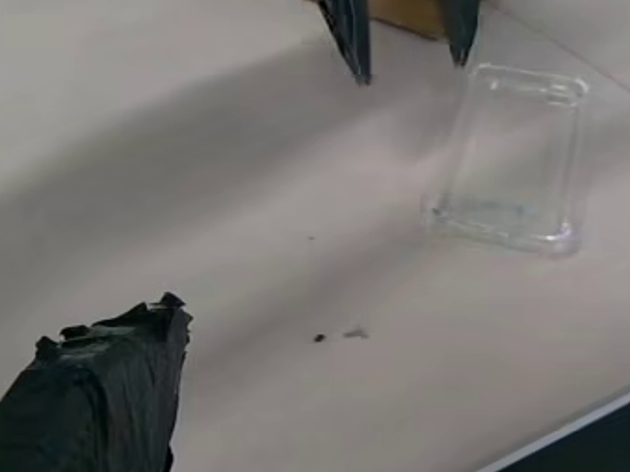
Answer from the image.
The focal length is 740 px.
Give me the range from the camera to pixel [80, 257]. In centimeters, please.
29.7 centimeters.
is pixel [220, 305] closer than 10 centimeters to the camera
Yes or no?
No.
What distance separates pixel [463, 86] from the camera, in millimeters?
368 millimeters.
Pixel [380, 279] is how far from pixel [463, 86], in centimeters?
13.3 centimeters.
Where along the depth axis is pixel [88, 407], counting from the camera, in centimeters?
7.0 centimeters.
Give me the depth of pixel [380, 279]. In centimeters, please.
28.4 centimeters.
